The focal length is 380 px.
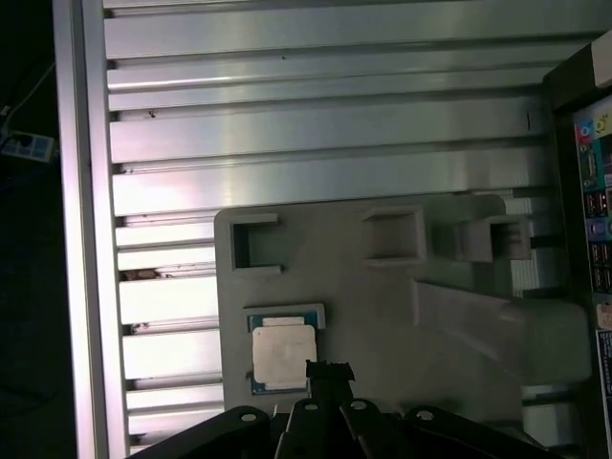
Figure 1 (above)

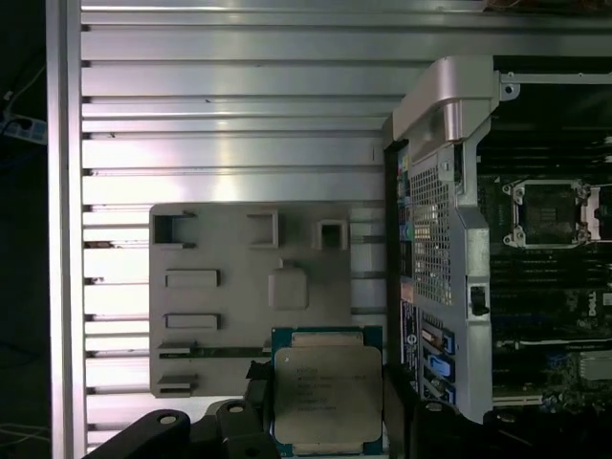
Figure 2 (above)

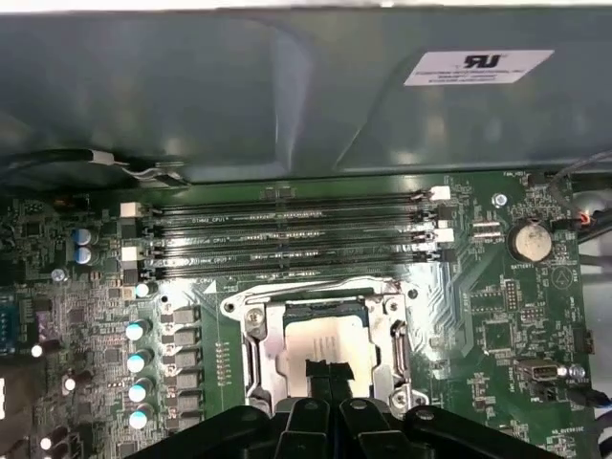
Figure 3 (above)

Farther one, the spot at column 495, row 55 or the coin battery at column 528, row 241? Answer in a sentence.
The coin battery at column 528, row 241 is further away.

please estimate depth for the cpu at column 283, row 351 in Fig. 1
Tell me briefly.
About 25.8cm.

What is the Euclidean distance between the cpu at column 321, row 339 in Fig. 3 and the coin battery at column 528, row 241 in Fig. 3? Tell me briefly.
Around 12.1cm, point to point.

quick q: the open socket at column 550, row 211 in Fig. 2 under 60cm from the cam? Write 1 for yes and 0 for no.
1

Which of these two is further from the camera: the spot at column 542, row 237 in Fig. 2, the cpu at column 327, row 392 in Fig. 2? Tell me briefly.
the spot at column 542, row 237 in Fig. 2

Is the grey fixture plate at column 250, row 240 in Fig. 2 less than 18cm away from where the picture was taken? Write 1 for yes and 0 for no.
0

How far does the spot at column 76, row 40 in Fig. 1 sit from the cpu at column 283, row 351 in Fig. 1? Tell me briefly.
Best guess: 27.5cm.

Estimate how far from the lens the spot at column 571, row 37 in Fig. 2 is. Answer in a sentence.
It's 43.6cm away.

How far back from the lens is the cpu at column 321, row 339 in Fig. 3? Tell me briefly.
About 18.7cm from the camera.

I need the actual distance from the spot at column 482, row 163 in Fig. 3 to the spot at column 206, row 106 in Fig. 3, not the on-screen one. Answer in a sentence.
The distance is about 15.0cm.

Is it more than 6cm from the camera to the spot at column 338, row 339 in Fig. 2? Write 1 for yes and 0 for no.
1

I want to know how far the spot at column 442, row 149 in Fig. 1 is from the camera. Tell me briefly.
Close to 28.9cm.

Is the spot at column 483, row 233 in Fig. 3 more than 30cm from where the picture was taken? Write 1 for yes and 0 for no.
0

